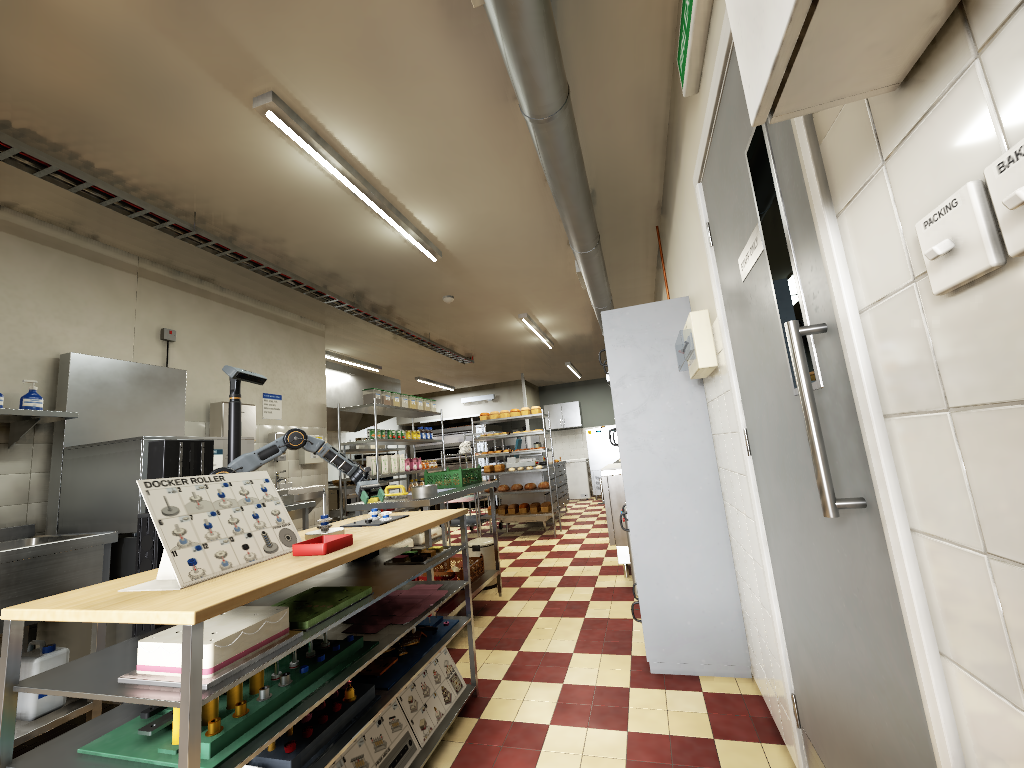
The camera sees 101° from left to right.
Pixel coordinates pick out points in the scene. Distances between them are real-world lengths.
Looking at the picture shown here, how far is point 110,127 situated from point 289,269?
4.615ft

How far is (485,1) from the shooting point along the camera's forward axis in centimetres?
125.9

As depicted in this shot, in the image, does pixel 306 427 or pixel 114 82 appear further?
pixel 306 427

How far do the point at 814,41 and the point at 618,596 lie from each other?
3283mm

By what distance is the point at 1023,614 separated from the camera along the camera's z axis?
0.416 metres

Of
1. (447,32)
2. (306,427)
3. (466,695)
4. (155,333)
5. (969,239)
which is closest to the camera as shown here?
(969,239)

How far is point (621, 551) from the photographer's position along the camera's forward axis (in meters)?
3.477

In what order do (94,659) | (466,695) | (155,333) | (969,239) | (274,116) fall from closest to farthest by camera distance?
(969,239), (94,659), (274,116), (466,695), (155,333)

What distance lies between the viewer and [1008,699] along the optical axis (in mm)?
450

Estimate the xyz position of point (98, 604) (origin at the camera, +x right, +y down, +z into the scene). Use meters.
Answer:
(-0.916, 0.488, 0.940)

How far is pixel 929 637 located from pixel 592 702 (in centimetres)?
165.0

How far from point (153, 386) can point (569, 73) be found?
2.962m

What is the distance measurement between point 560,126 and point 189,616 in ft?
6.374

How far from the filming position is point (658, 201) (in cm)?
274.3

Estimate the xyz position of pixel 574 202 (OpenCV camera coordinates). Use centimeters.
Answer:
(33.4, -97.0, 226.7)

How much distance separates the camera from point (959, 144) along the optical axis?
41.3 centimetres

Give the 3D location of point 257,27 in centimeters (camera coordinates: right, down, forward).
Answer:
(-87.2, -122.2, 145.5)

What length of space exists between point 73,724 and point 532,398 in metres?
7.848

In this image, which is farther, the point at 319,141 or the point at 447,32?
the point at 319,141

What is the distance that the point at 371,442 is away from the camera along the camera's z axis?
4303mm

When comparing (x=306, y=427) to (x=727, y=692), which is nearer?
(x=727, y=692)

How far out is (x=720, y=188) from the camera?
130.5 cm

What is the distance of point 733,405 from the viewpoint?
1.471 meters
